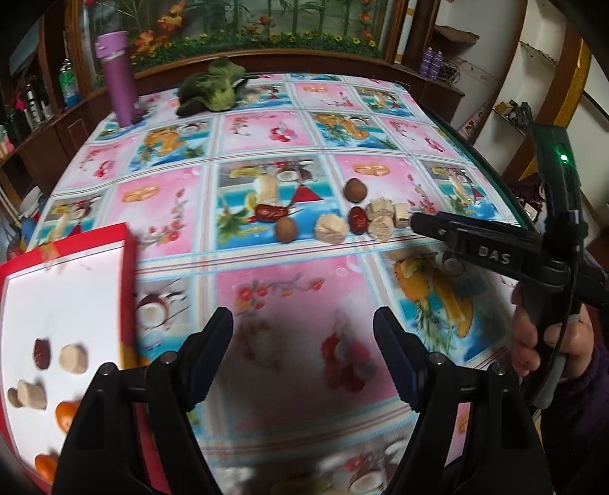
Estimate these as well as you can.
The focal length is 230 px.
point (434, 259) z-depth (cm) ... 20.6
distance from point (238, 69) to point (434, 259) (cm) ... 41.6
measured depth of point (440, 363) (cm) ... 6.6
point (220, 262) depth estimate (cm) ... 18.3
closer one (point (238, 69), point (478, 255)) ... point (478, 255)
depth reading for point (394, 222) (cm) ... 21.7
